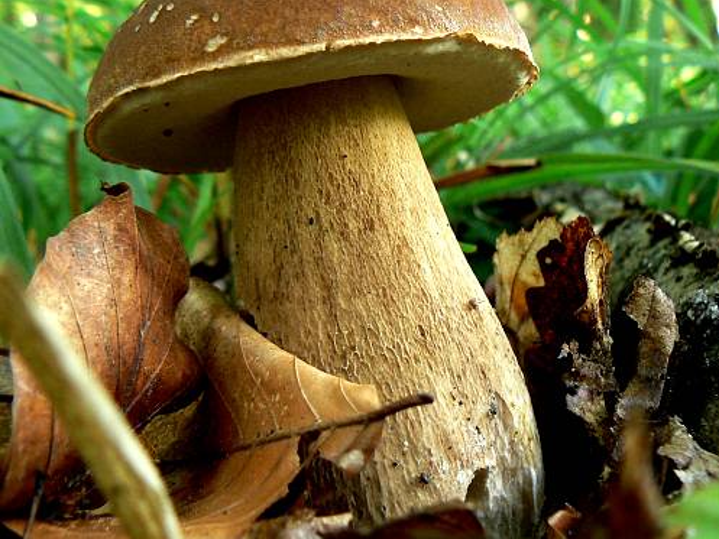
distance camera the brown mushroom cap at (298,42)
Give it in centimetres. Number only. 21.1
What's the distance to the mushroom at (346,181) from the camera position, in centimetres? Number only. 25.2
Estimate depth: the small stick at (339,424). Give it in centimetres. Number only. 20.8
For this image, determine the depth of the curled dry leaf at (576,321). Give it in centimetres. Number only. 24.5
